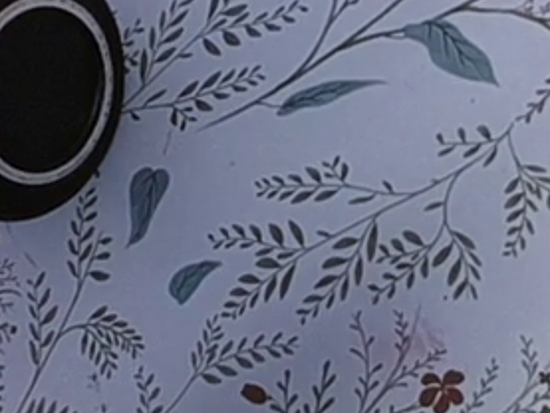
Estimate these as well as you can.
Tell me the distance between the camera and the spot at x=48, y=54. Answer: 23.0 cm.
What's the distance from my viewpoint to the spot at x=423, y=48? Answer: It's about 22.8 cm away.
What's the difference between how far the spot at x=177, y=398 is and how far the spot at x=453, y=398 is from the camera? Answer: My estimate is 4.1 cm.
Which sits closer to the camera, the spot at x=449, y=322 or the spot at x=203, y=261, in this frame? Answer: The spot at x=449, y=322 is the nearer one.
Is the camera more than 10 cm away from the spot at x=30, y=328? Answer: yes
